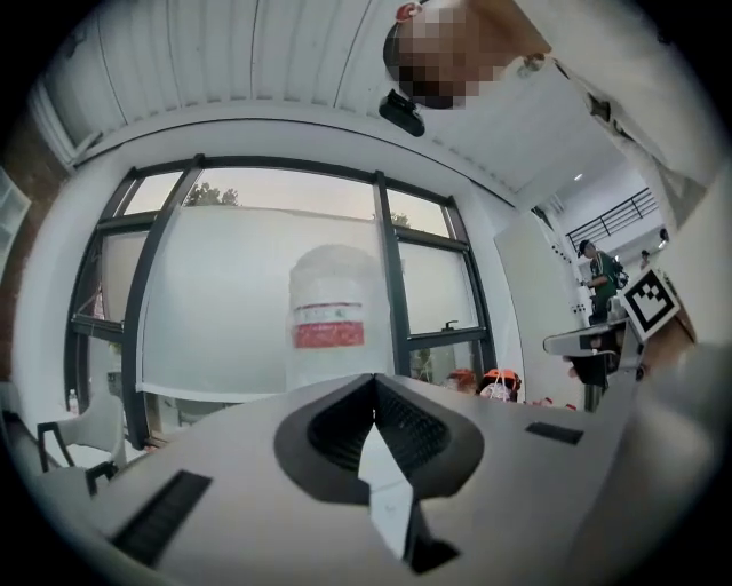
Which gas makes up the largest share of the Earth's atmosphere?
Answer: Nitrogen makes up the largest share of the Earth's atmosphere.
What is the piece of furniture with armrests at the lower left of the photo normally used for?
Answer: It is normally used for sitting on.
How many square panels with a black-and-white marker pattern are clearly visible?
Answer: One panel.
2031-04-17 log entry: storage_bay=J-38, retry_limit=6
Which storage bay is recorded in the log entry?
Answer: The recorded storage bay is J-38.
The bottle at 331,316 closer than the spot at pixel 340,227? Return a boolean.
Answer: True
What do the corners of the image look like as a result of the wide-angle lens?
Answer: Dark and vignetted.
